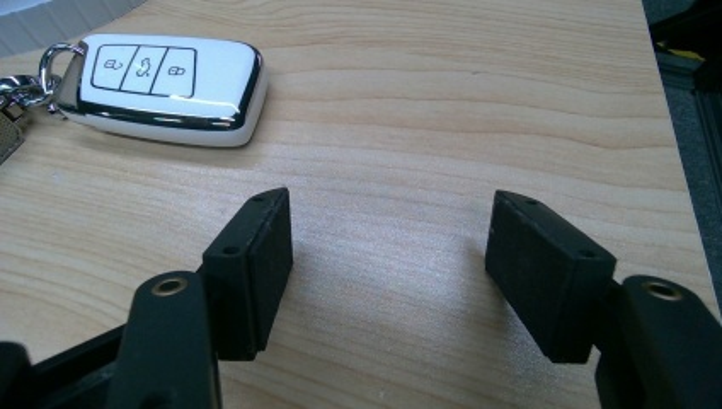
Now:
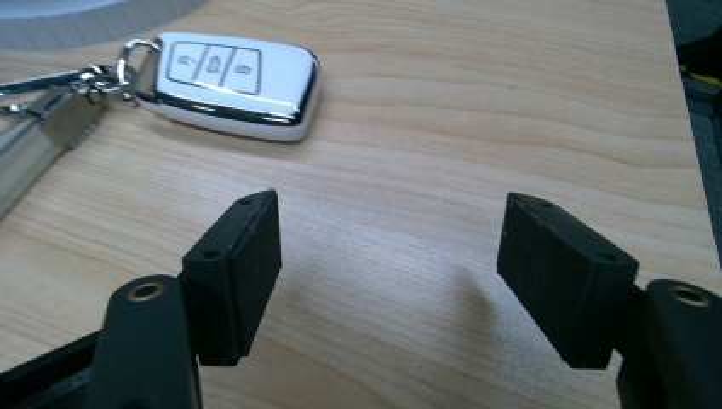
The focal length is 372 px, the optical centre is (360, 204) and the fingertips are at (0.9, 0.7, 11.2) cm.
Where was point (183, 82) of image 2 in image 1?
[109, 89]
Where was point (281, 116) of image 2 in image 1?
[222, 119]
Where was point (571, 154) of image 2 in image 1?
[541, 140]
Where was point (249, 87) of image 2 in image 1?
[184, 90]
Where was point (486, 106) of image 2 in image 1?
[448, 94]
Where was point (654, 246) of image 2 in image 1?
[633, 234]
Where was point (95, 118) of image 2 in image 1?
[18, 134]
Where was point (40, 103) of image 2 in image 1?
out of view
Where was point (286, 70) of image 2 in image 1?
[225, 69]
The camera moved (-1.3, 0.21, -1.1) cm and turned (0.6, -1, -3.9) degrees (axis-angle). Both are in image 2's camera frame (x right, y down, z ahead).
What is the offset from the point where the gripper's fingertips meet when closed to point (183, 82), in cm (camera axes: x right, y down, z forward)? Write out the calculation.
Match in image 1: (109, 89)
Lens distortion: small
With the camera's turn undone = (109, 89) rotated by (-0.6, 1, 3.9) degrees = (127, 78)
Disparity in x = 127 − 183 = -56 px
Pixels from centre = 127 − 360 = -233 px
Depth = (focal length × move right − pixels from centre × move ahead) ÷ disparity = (372 × (-1.3) − (-233) × (-1.1)) ÷ (-56) = (-483.6 − 256.3) ÷ (-56) = -739.9 ÷ (-56) = 13.2 cm
Right of the camera = (x − centre x) × depth ÷ focal length = (183 − 360) × 13.2 ÷ 372 = -6.3 cm
Down from the camera = (y − centre y) × depth ÷ focal length = (82 − 204) × 13.2 ÷ 372 = -4.3 cm
Offset = (right, down, depth) − fingertips = (-6.3, -4.3, 13.2) − (0.9, 0.7, 11.2) = (-7.2, -5.0, 2.0) cm
Between the fingers? no
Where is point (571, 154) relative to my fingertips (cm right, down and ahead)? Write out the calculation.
Match in image 1: (541, 140)
Lens distortion: small, but the parallax is too slight for a reliable depth
Depth ≈ 13.9 cm
Right of the camera = (x − centre x) × depth ÷ focal length = (571 − 360) × 13.9 ÷ 372 = 7.9 cm
Down from the camera = (y − centre y) × depth ÷ focal length = (154 − 204) × 13.9 ÷ 372 = -1.9 cm
Offset = (right, down, depth) − fingertips = (7.9, -1.9, 13.9) − (0.9, 0.7, 11.2) = (7.0, -2.6, 2.7) cm
Between the fingers? no
